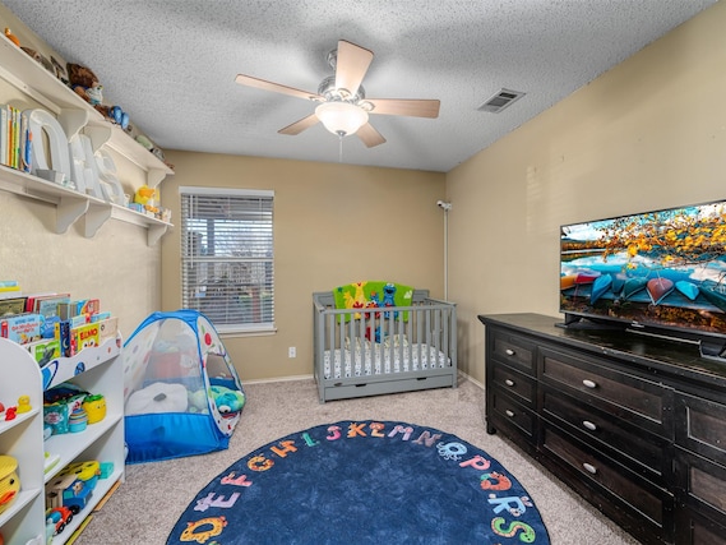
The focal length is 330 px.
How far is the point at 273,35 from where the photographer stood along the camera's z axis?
168 cm

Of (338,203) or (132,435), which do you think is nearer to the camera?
(132,435)

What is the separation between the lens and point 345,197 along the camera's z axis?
149 inches

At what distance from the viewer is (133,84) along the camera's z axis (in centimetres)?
217

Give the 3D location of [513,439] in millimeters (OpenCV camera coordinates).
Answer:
(980, 1080, 2088)

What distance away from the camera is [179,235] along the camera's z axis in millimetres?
3435

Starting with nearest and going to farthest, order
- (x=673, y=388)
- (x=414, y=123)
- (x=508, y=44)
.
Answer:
1. (x=673, y=388)
2. (x=508, y=44)
3. (x=414, y=123)

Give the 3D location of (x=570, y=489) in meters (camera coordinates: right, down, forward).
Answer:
(1.15, 1.19, 1.75)

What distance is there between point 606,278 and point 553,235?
66 centimetres

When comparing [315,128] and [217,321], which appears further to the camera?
[217,321]

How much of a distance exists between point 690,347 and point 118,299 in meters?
3.55

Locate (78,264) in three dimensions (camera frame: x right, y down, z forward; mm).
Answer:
(-1734, -48, 2114)

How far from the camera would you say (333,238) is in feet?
12.3

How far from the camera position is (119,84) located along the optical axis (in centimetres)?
218

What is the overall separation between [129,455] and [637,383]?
2841 millimetres

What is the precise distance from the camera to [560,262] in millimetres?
2128

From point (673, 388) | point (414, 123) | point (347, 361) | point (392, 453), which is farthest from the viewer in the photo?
point (347, 361)

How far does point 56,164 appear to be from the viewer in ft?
5.69

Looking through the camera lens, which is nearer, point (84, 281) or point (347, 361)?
point (84, 281)

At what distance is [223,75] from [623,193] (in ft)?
8.16

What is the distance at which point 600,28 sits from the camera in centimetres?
157

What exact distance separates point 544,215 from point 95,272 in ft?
10.5

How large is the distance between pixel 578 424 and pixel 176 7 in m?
2.74
